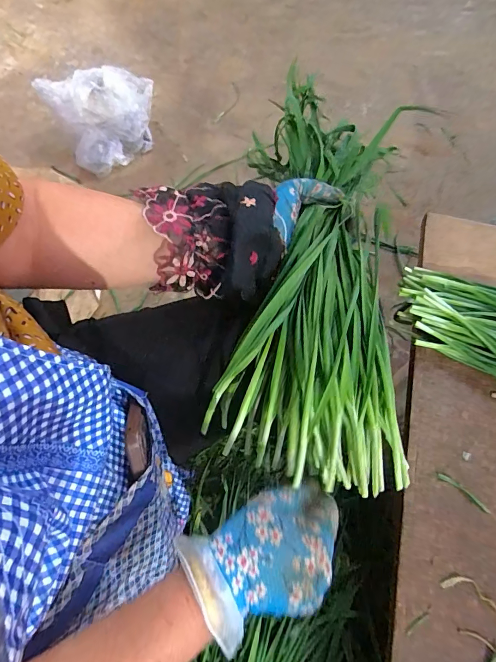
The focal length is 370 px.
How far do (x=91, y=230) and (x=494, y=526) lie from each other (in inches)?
18.39

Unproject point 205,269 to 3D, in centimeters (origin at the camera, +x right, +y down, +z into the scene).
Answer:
(-4.0, -5.7, 35.0)

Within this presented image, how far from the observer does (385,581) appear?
1.451 feet

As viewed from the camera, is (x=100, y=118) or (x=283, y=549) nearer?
(x=283, y=549)

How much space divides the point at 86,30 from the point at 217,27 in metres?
0.436

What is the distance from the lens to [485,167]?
0.976 m

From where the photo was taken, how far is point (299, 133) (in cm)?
40.2

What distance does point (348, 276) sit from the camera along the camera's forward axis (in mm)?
340

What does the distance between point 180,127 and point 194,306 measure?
0.858 metres

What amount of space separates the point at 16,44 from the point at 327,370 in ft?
5.017

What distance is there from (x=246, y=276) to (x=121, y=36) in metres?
1.348

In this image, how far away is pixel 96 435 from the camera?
0.236 meters

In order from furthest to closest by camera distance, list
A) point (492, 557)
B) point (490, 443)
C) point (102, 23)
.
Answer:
point (102, 23)
point (490, 443)
point (492, 557)

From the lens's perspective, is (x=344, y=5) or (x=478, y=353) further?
(x=344, y=5)

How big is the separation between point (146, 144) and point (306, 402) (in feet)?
3.255

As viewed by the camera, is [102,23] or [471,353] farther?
[102,23]

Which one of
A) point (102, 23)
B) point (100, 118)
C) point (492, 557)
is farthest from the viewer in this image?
point (102, 23)

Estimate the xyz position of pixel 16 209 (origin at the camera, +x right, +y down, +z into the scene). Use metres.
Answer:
(-0.171, -0.090, 0.276)

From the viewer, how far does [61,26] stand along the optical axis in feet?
4.068

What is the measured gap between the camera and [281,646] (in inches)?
15.52

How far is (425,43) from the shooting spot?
3.701ft

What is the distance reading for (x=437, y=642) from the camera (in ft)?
1.094

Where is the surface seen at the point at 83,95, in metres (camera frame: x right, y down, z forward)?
(-0.417, -0.599, 0.949)
